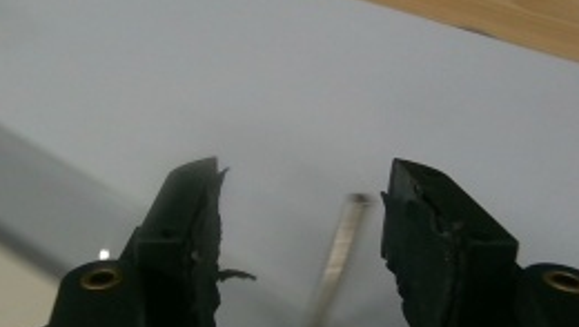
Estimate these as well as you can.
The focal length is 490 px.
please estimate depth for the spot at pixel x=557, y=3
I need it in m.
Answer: Roughly 0.299 m.
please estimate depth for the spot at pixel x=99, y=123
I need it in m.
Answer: Roughly 0.247 m.
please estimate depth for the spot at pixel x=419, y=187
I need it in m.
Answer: Roughly 0.089 m.
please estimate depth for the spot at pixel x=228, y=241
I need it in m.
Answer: Roughly 0.204 m.
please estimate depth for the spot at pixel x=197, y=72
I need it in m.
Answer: Roughly 0.264 m.
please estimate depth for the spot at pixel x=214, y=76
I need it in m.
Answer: Roughly 0.260 m.
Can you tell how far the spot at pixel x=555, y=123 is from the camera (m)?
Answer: Roughly 0.227 m.
